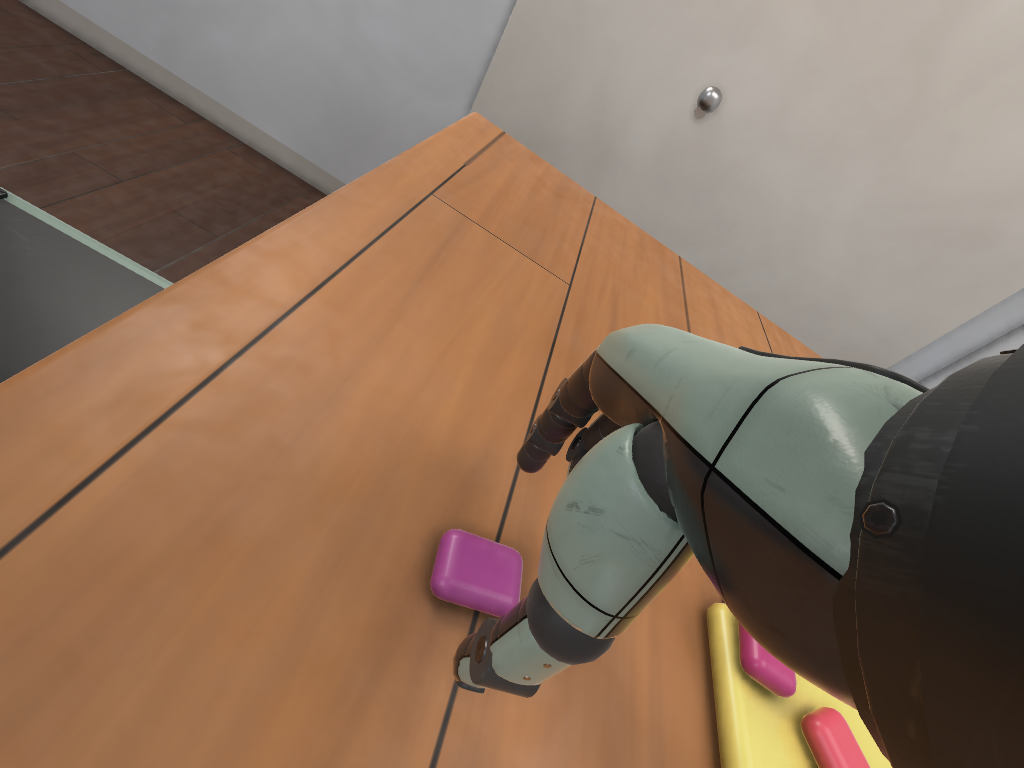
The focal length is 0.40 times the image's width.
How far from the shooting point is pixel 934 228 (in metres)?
1.149

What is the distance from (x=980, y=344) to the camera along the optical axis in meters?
1.325

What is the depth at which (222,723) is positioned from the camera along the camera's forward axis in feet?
0.434

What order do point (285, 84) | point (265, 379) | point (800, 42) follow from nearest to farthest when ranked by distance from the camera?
1. point (265, 379)
2. point (800, 42)
3. point (285, 84)

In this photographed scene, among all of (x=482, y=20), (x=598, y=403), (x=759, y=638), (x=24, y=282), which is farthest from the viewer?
(x=482, y=20)

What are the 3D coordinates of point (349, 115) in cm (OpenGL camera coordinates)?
(-49.2, 81.4, -133.0)

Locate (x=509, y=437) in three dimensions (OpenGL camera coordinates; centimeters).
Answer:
(-0.1, -3.2, -26.0)

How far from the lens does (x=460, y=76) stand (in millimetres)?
1198

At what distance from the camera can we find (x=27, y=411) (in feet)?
0.507

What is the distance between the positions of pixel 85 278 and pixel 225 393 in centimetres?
72.1

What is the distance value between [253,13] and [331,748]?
67.11 inches

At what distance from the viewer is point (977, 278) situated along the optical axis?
1.199 metres

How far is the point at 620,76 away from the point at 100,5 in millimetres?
1540

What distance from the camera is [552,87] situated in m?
1.148

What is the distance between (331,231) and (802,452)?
0.304 meters

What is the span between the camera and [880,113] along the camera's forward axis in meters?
1.031

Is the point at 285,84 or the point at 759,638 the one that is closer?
the point at 759,638

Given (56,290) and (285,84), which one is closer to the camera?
(56,290)

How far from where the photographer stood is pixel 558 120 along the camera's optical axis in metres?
1.192

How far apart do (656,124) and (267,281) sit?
3.976 feet

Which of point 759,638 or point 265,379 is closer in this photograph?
point 759,638

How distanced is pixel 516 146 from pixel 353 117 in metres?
1.025

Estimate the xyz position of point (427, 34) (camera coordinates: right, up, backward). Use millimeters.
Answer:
(-222, 920, -1155)
